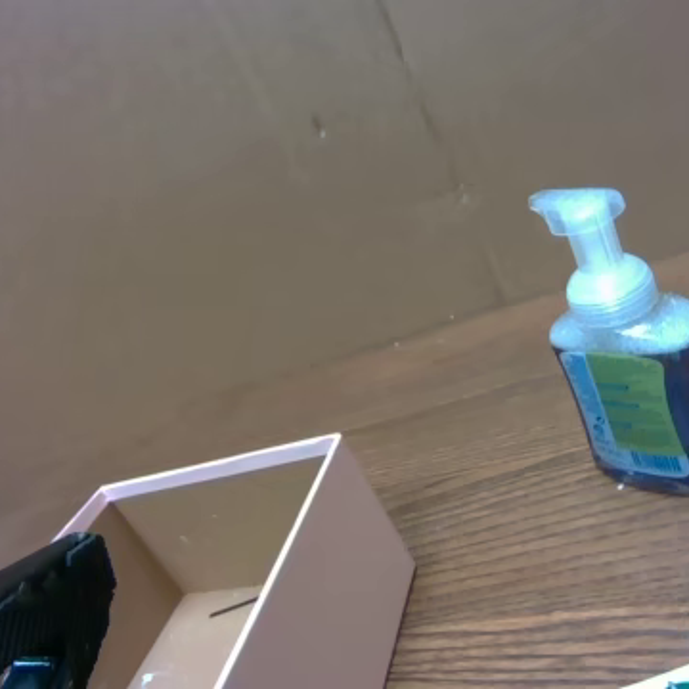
Prompt: If the gripper must move toward the soap pump bottle at [628, 335], should it shift right or left in the camera image?
Response: right

Prompt: If the image were rotated by two quarter turns, would the soap pump bottle at [628, 335] sit on the left or right?
Response: left

